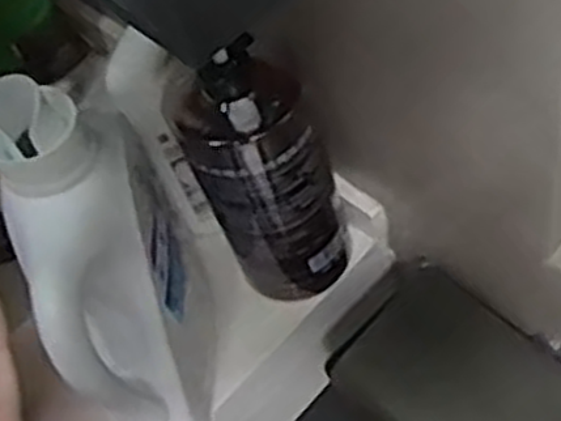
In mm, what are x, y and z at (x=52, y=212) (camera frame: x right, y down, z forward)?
(-133, 1, 601)

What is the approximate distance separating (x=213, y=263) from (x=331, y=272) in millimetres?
131

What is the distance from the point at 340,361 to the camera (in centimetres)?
77.6

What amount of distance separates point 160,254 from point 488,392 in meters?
0.28

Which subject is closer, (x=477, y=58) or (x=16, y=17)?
(x=477, y=58)

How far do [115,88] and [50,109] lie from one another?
120 millimetres

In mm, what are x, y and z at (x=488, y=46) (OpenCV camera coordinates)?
(125, -99, 550)

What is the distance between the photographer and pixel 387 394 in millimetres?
767

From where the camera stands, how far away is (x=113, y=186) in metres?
0.63

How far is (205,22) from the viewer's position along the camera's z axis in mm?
604

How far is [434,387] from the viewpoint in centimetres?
75.6

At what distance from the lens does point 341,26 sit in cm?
63.8

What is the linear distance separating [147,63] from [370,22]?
0.18 m

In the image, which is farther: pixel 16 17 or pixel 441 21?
pixel 16 17

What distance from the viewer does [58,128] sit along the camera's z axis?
0.60 meters

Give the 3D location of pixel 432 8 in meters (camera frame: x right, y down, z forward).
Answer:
(0.092, -0.122, 0.562)

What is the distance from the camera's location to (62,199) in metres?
0.60

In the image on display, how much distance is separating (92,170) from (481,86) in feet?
0.82

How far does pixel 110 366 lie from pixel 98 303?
1.90 inches

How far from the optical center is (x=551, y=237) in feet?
2.10
